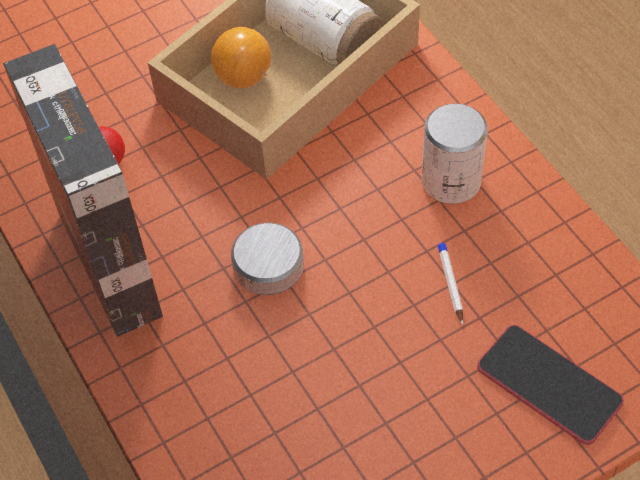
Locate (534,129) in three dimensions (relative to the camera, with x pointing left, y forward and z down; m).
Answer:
(-0.450, 2.557, -0.232)

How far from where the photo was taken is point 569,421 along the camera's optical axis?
4.335 feet

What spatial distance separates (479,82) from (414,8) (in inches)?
42.37

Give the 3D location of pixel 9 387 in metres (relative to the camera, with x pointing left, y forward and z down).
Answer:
(0.191, 0.751, 0.091)

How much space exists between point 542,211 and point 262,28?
18.53 inches

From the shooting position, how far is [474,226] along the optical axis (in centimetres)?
147.9

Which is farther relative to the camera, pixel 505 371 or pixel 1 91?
pixel 1 91

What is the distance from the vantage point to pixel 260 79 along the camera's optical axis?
5.213 ft

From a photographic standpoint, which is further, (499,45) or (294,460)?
(499,45)

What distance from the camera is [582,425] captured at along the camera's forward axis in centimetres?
131.8

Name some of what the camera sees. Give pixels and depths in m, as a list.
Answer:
- jar [325,25]: 1.564 m
- can [453,153]: 1.411 m

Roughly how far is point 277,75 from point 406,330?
1.382ft

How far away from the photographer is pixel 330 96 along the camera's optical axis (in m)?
1.538

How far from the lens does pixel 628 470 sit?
6.974ft

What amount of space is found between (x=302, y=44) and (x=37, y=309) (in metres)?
0.990

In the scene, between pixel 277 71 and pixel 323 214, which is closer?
pixel 323 214

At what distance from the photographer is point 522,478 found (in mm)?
1295

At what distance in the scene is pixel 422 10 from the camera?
2761 millimetres
